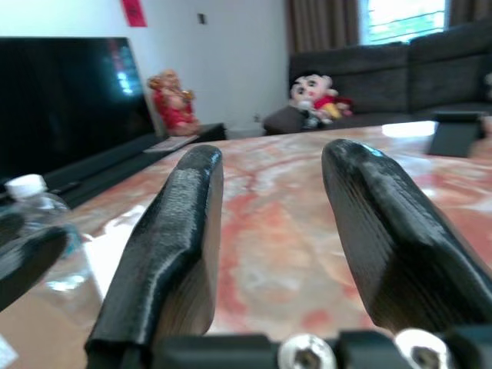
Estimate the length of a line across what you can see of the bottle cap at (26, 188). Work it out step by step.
Actual size ≈ 2.4 cm
Endpoints: (22, 176), (29, 196)
Size in the image = √((29 − 22)² + (196 − 176)²) = 21 px
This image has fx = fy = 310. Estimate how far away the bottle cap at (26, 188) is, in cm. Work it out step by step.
Distance = focal length × actual size / size in the image = 310 × 2.4 / 21 = 35.4 cm
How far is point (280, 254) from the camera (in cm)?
37.2
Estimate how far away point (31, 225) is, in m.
0.325
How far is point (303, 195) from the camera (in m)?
0.508
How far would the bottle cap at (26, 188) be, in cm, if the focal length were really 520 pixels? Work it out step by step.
Distance = focal length × actual size / size in the image = 520 × 2.4 / 21 = 59.4 cm
